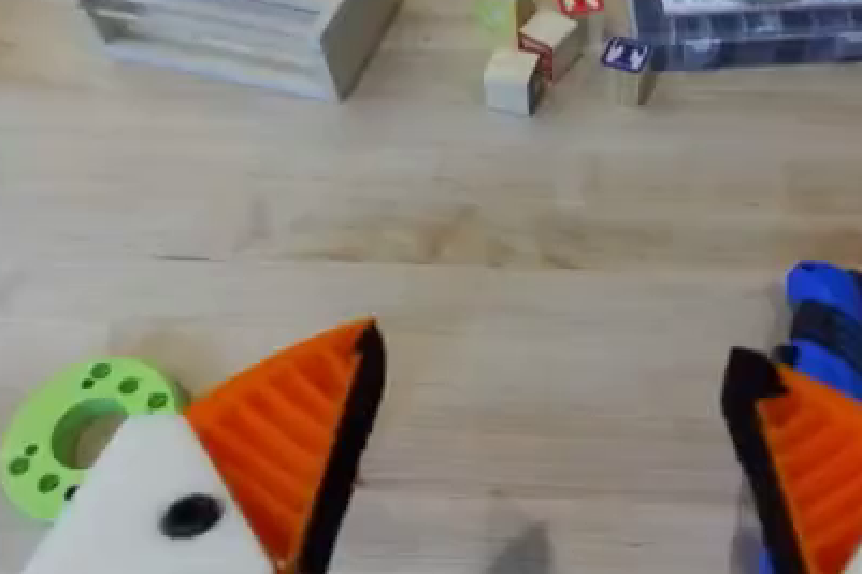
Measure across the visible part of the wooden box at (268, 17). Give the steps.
Physical size ~ 20.2 cm
Opposite edges: (91, 17), (392, 17)
Apparent size = 392 - 91 = 301 px
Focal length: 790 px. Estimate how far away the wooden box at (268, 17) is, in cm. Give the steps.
Distance from the camera = focal length * physical size / apparent size = 790 * 20.2 / 301 = 53.0 cm
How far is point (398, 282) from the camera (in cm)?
45.8
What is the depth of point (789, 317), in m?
0.44
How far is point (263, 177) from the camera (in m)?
0.50
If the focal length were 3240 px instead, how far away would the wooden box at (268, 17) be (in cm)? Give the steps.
Distance from the camera = focal length * physical size / apparent size = 3240 * 20.2 / 301 = 217.4 cm
